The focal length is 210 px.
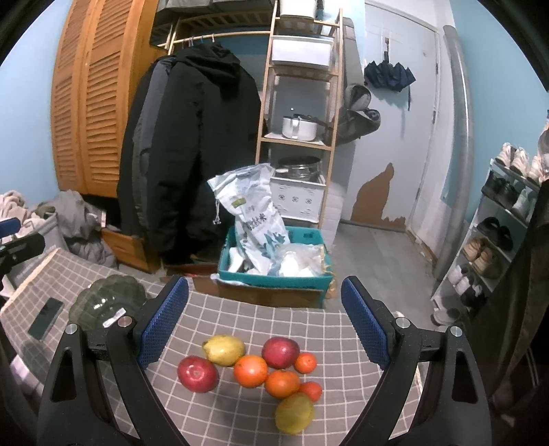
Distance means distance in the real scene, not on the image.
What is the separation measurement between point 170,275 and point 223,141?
2.128 feet

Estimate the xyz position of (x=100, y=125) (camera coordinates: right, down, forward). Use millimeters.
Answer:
(-722, -425, 644)

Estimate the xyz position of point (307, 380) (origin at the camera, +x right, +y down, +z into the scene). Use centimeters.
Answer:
(8.3, 31.3, 32.5)

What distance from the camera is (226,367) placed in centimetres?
34.3

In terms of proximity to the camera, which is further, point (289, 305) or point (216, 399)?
point (289, 305)

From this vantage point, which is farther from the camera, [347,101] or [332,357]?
[347,101]

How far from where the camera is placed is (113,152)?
699 mm

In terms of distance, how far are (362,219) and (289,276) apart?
132.3cm

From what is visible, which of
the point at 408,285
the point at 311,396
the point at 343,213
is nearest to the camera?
the point at 311,396

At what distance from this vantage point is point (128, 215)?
2.336 feet

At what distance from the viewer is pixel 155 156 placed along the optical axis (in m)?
0.590

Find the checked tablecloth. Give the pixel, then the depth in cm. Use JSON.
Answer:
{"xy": [240, 319], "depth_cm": 44.1}

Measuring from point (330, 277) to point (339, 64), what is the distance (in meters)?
0.783

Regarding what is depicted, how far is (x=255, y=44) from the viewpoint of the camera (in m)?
0.818

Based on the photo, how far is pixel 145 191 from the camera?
25.61 inches

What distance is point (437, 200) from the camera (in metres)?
1.285

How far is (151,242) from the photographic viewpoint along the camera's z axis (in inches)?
27.18

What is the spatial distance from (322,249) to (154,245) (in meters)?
0.573
